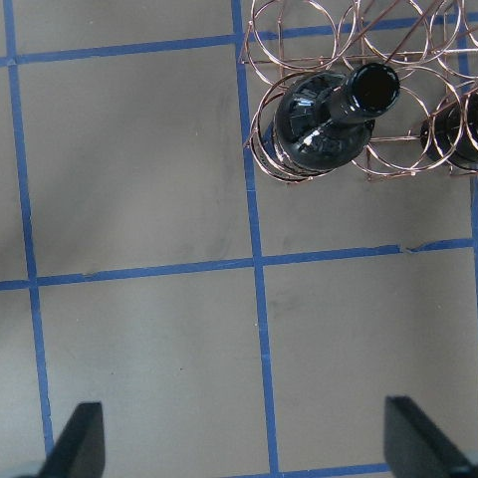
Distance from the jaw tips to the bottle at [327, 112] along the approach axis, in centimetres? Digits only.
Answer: 14
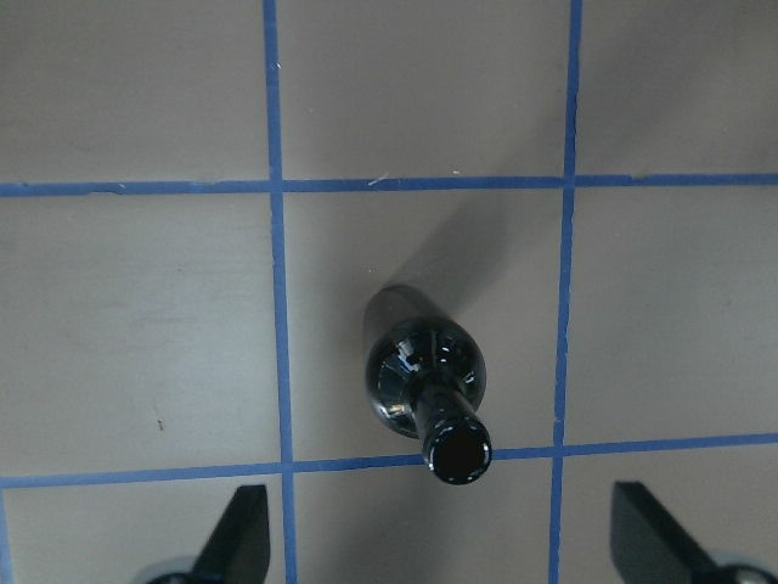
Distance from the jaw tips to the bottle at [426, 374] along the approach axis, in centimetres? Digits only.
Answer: 13
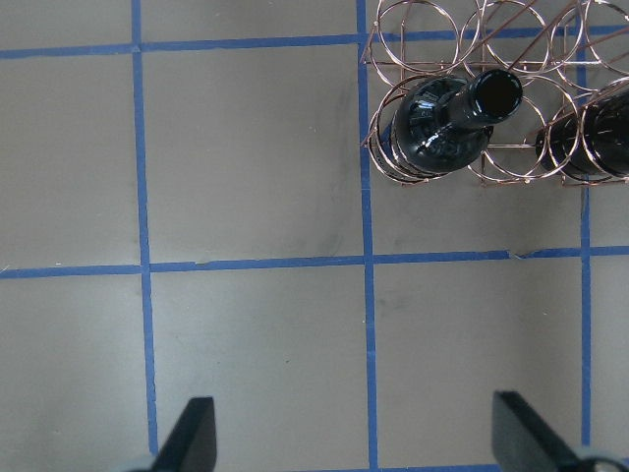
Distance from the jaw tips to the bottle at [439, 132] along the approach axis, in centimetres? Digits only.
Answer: 16
